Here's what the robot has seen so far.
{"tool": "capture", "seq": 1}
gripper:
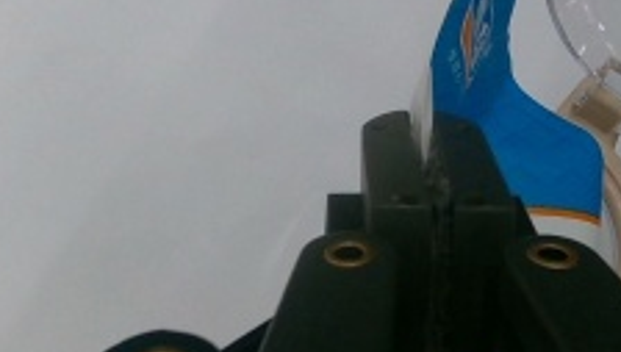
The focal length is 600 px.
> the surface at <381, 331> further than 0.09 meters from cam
no
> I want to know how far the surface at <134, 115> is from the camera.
0.28 meters or so.
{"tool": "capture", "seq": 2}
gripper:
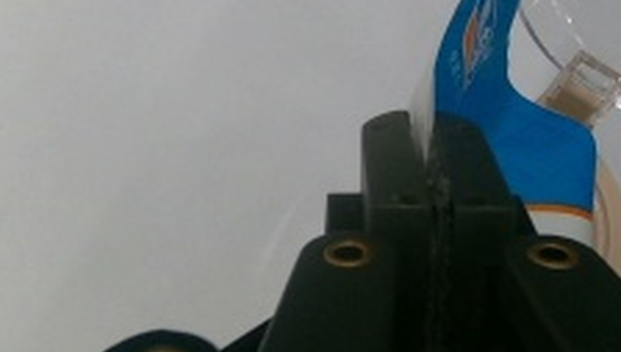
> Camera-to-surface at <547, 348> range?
Around 0.06 meters.
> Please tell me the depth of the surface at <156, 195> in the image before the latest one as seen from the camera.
Looks like 0.27 meters.
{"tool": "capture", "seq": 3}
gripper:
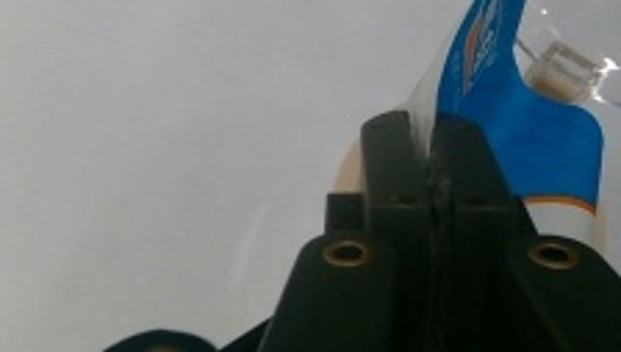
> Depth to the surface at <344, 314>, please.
Its depth is about 0.07 meters.
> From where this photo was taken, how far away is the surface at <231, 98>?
0.28 meters or so.
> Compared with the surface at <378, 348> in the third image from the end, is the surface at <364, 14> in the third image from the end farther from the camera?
yes
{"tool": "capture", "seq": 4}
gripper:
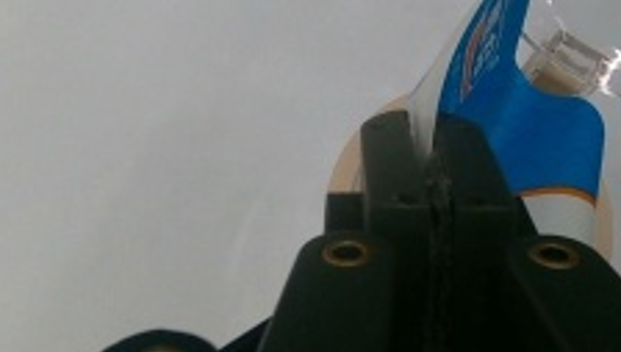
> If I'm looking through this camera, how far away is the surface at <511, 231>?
It's roughly 0.08 meters from the lens.
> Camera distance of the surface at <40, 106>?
Close to 0.27 meters.
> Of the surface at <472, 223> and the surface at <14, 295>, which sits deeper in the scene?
The more distant is the surface at <14, 295>.
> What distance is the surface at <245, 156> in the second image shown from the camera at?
Roughly 0.28 meters.
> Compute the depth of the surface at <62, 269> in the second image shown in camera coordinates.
It's roughly 0.27 meters from the lens.
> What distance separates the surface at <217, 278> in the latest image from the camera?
About 0.25 meters from the camera.
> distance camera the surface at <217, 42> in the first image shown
The surface at <217, 42> in the first image shown sits about 0.29 meters away.
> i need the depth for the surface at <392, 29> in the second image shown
Depth: 0.29 meters.
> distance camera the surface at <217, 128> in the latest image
Close to 0.27 meters.
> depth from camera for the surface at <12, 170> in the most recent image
0.27 meters from the camera.
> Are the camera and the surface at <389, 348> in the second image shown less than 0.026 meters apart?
no
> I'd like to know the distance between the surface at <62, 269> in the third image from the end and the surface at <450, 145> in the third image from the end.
The distance is about 0.22 meters.
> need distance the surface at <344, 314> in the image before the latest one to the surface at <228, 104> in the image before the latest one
They're about 0.22 meters apart.
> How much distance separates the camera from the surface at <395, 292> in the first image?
It's about 0.07 meters away.
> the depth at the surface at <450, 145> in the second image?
Close to 0.10 meters.
